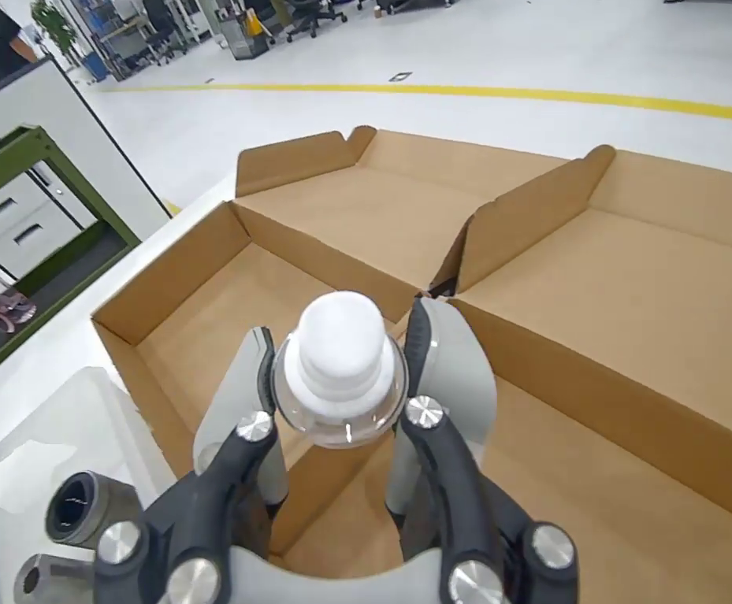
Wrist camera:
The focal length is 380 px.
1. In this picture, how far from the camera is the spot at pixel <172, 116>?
3429 mm
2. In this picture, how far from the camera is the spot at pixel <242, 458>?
77 mm
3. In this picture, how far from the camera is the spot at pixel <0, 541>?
321 mm
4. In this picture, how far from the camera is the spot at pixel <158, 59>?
5034 mm
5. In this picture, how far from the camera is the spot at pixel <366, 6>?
3684 mm
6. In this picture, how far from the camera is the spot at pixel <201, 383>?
372 mm
